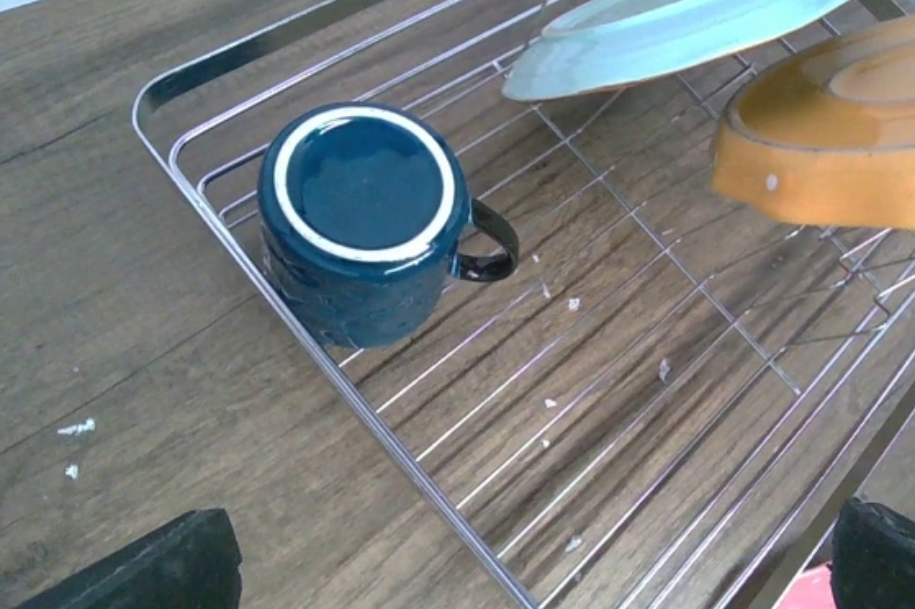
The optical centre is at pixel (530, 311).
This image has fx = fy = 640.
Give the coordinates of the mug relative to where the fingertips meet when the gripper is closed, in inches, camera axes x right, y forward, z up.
(-2.6, 6.2, 3.0)
